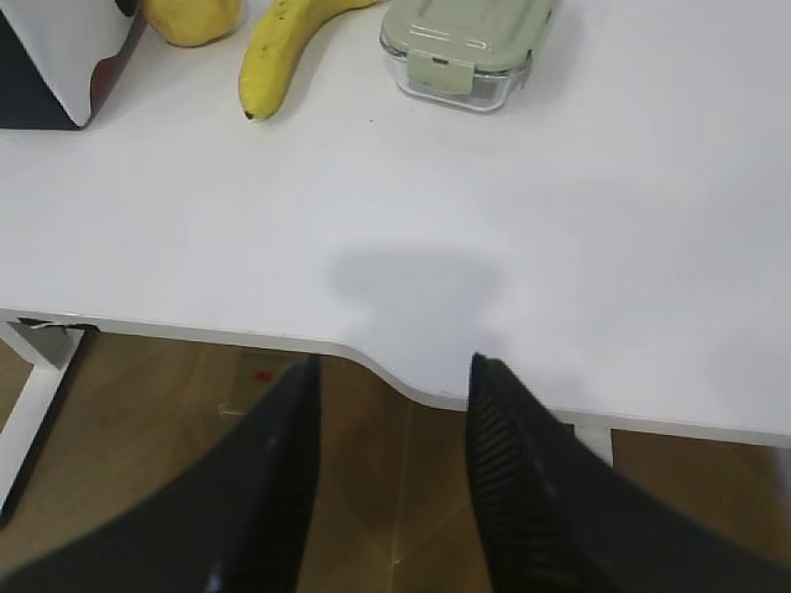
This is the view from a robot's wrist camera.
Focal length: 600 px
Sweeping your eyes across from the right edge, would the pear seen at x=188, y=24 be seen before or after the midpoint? After.
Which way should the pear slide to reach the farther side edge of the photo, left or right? Right.
